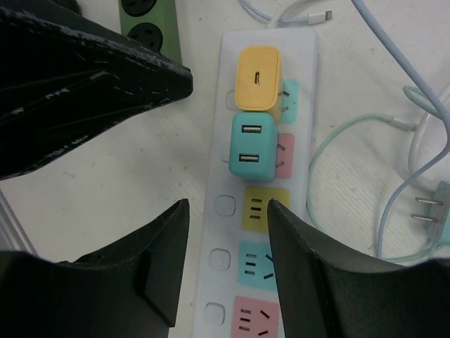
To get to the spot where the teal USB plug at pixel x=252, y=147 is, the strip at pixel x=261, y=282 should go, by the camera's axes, 1.0cm to the left, 9.7cm up and 3.6cm back.
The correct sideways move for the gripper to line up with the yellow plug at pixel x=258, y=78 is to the right.
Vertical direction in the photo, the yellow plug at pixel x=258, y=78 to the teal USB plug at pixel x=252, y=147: down.
